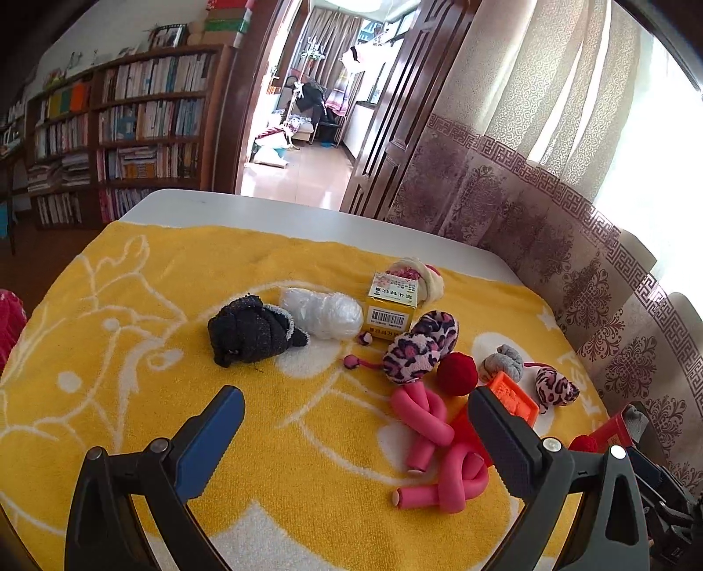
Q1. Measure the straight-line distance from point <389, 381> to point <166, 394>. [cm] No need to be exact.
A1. approximately 18 cm

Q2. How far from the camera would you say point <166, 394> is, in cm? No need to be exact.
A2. approximately 15 cm

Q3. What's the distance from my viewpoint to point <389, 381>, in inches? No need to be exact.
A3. approximately 9 in

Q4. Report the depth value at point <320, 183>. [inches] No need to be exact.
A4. approximately 100 in

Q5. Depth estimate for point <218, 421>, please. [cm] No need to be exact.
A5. approximately 8 cm

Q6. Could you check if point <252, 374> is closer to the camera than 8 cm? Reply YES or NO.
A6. NO

